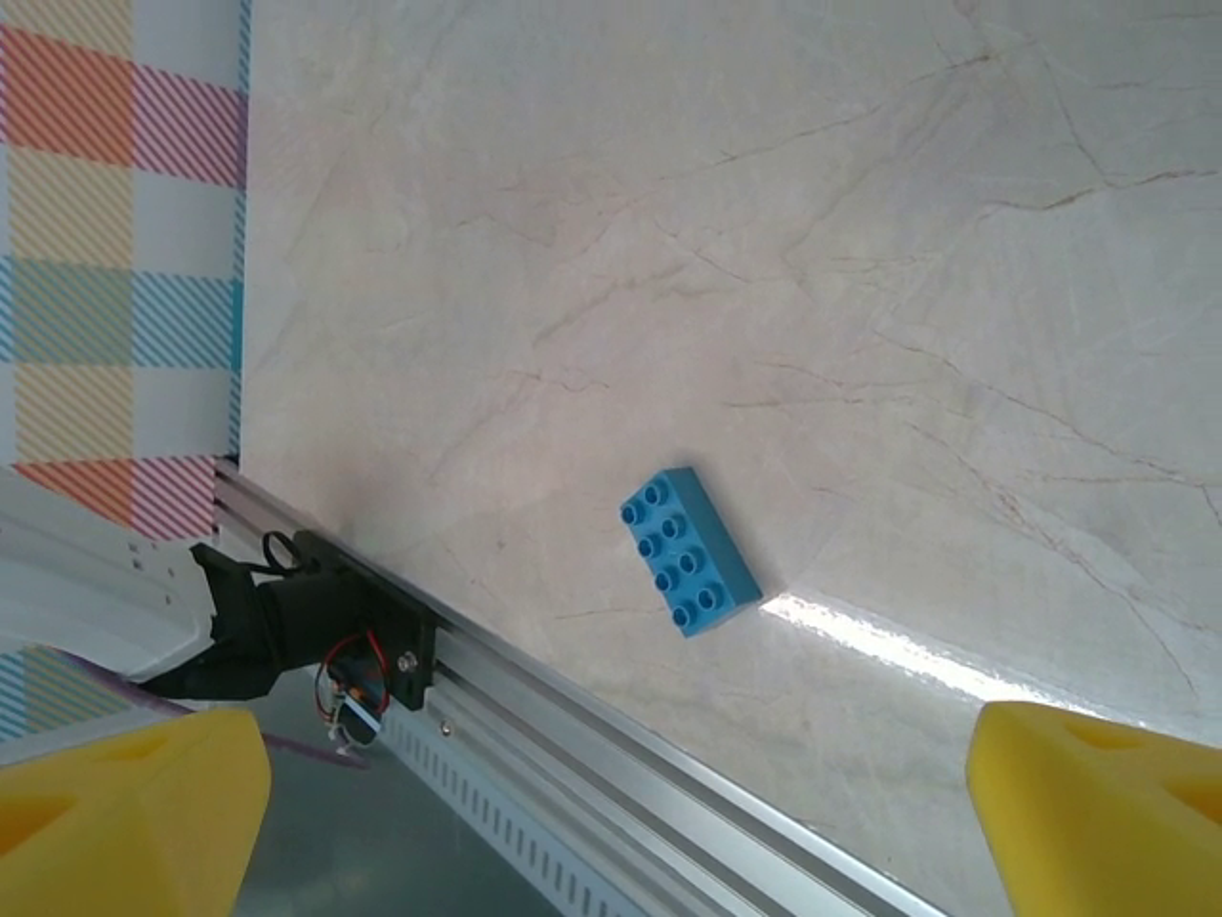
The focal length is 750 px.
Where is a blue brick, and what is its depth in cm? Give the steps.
Position in the image: (701, 577)
Opposite edges: (648, 481), (724, 618)
Apparent size = sqrt((724 - 648)^2 + (618 - 481)^2) = 157 px
Actual size ≈ 6.3 cm
Depth = focal length * actual size / apparent size = 750 * 6.3 / 157 = 30.1 cm
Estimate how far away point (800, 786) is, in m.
0.294
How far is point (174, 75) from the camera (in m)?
0.661
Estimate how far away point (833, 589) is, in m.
0.280
